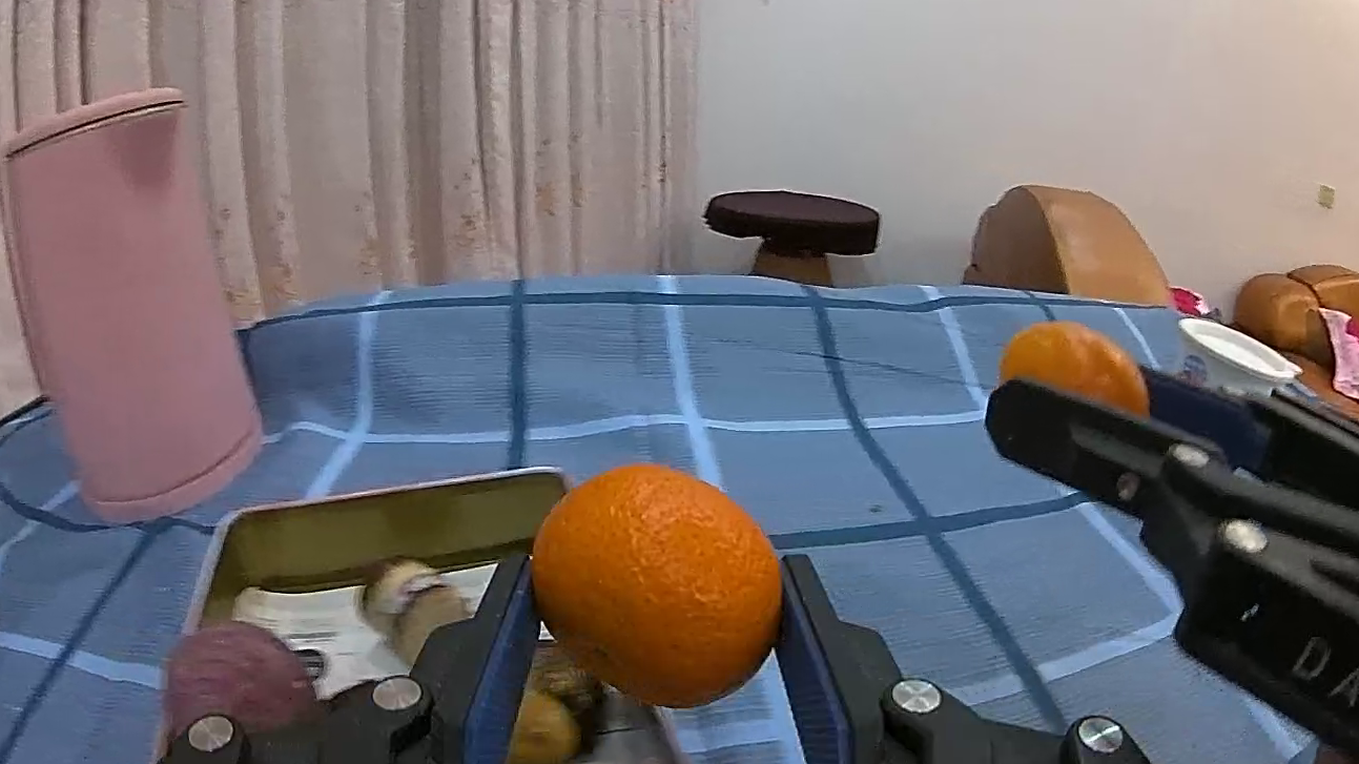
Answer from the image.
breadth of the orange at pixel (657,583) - 44 millimeters
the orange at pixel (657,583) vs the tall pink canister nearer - the orange
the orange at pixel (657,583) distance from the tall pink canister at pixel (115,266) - 320 millimeters
